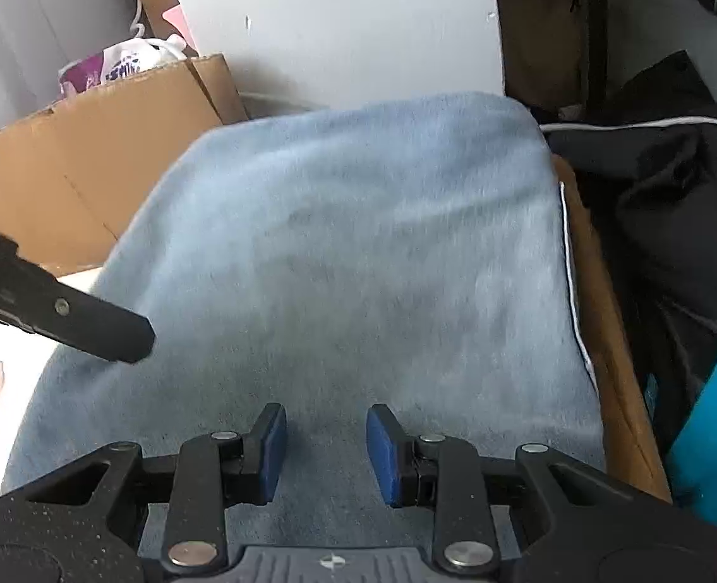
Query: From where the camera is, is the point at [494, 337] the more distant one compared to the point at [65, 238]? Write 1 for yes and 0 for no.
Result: 0
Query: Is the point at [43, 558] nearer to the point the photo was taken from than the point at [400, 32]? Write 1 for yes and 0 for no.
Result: 1
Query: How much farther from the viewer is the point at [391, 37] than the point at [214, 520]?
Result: 24.6 cm
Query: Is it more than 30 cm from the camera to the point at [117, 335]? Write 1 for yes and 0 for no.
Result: 0
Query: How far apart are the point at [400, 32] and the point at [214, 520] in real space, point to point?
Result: 33.2 cm
